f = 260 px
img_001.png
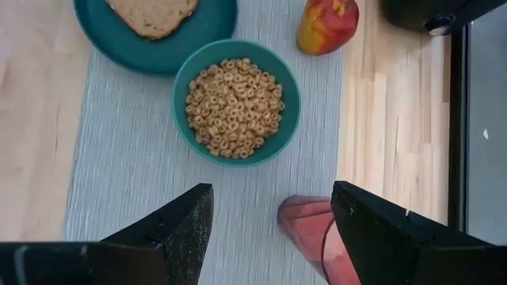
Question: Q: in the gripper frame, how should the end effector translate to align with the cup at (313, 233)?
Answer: 4.6 centimetres to the right, 10.0 centimetres down.

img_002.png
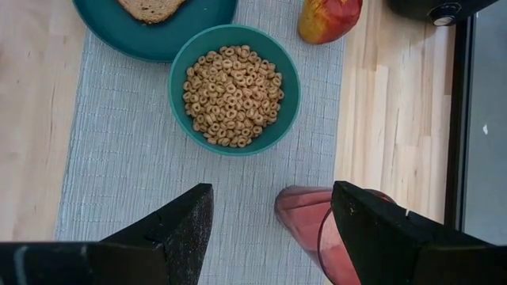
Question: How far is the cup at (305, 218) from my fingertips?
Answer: ~14.8 centimetres.

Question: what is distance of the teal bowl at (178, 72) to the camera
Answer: ~29.5 centimetres.

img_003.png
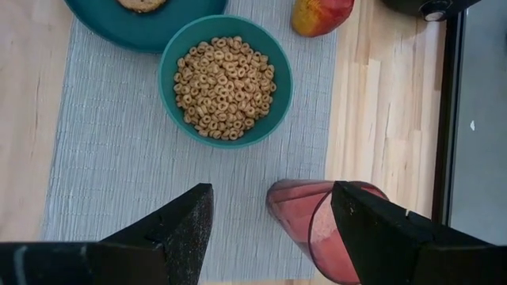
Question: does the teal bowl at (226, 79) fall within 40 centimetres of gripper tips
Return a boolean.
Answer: True

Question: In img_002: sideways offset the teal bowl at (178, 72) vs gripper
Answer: 9.3 centimetres to the left.

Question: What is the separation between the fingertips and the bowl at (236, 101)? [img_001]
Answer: ~21.1 centimetres.

